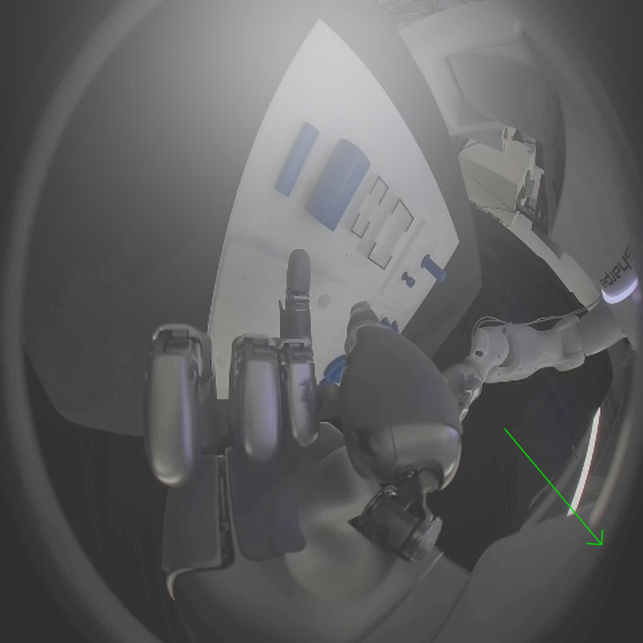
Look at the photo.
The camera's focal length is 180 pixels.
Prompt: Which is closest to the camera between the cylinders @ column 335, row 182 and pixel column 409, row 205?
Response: The cylinders @ column 335, row 182 is closer.

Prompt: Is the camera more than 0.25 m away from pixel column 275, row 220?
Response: No.

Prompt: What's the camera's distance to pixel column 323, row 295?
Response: Around 0.232 m.

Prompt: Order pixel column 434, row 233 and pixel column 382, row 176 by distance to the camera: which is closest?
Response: pixel column 382, row 176

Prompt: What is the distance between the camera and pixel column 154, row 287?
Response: Somewhere near 0.138 m.

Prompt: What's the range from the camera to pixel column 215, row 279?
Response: I'd say 0.166 m.

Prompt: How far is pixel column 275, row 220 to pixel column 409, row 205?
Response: approx 0.178 m

